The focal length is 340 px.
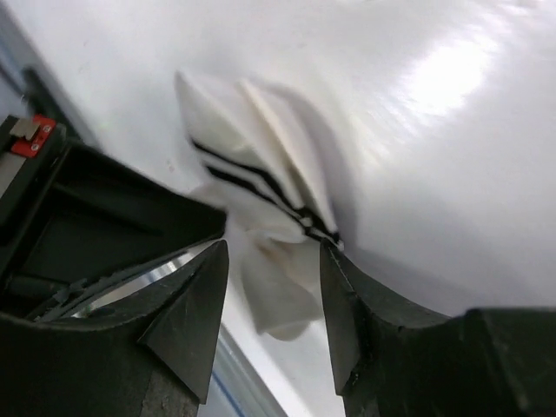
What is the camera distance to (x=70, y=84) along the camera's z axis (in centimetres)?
30.6

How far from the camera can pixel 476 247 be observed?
0.103m

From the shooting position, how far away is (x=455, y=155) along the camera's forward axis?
9.7cm

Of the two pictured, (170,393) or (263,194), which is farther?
(263,194)

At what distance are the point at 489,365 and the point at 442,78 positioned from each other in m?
0.082

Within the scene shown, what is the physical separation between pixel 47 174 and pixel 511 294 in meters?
0.169

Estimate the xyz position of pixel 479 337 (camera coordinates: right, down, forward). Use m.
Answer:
(0.019, 0.013, 0.033)

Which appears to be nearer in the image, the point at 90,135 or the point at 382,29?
the point at 382,29

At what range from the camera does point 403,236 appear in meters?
0.120

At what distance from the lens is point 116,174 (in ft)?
0.522

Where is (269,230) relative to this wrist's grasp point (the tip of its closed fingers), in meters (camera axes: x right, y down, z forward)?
(-0.002, -0.008, 0.005)

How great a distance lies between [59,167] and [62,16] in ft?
0.640

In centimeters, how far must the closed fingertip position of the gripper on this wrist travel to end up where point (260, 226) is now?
1.5

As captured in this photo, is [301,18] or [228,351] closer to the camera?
[301,18]

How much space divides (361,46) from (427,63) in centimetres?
2.2

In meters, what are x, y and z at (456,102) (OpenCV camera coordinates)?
(0.046, -0.028, 0.091)

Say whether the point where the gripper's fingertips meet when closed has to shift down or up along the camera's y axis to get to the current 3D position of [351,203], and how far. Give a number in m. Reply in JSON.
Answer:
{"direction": "up", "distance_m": 0.020}

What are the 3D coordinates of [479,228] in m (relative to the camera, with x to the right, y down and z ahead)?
(0.057, 0.006, 0.100)

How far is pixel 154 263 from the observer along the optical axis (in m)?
0.161

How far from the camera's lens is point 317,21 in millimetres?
112

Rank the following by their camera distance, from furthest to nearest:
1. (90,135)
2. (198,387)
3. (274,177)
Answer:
(90,135), (274,177), (198,387)

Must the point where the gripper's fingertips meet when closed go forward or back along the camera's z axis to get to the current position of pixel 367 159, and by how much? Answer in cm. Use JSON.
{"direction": "back", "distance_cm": 3.1}

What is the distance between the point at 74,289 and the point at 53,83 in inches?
12.17

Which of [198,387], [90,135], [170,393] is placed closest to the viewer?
[170,393]

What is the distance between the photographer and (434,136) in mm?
99

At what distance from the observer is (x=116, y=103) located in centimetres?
25.1
